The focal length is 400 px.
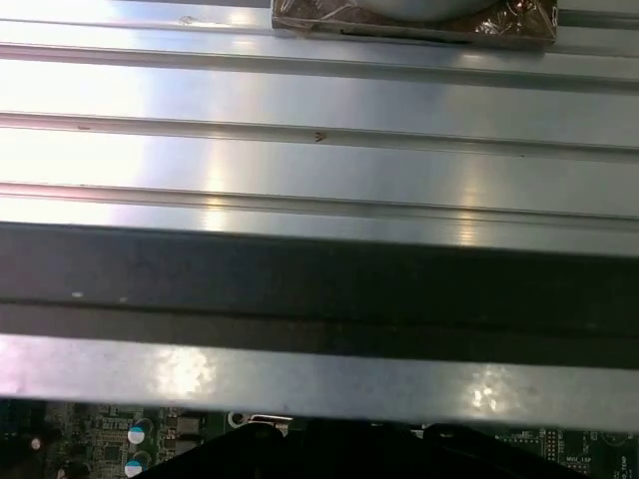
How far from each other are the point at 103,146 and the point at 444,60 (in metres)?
0.199

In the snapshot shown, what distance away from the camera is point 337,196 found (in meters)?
0.220

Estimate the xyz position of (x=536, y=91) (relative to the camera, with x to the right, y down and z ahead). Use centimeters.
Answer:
(12.5, -8.7, 22.3)

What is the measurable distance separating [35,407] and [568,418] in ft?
0.827

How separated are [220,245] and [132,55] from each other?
0.122m

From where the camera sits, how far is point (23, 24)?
225mm

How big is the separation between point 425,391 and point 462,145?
0.135m

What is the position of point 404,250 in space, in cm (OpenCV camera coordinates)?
(4.8, 0.4, 21.7)

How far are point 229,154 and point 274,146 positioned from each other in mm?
25

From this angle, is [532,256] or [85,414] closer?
[85,414]

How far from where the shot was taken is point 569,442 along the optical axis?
0.608ft

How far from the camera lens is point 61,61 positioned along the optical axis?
22.4 centimetres

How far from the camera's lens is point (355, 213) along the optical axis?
0.721 ft

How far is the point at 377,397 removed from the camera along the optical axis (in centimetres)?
19.5

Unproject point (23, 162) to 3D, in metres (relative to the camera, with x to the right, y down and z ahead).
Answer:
(-0.163, -0.046, 0.218)

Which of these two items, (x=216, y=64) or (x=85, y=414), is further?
(x=216, y=64)

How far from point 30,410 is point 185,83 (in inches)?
7.26

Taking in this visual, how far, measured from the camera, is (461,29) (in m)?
0.217

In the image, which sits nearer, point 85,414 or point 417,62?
point 85,414

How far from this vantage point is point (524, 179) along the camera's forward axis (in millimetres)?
220

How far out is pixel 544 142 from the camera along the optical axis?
22.0 cm
